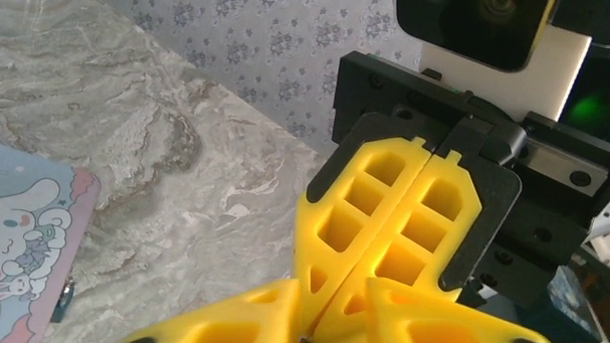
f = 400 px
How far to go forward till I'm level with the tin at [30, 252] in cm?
14.0 centimeters or so.
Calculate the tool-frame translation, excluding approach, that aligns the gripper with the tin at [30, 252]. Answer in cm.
You'd move 20.5 centimeters to the left and 11.1 centimeters down.
